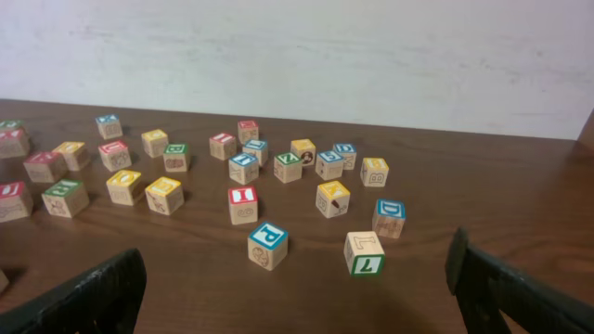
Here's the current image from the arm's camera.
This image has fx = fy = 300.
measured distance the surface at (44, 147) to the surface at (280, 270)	44.2cm
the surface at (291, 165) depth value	41.8cm
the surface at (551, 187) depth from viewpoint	45.8cm
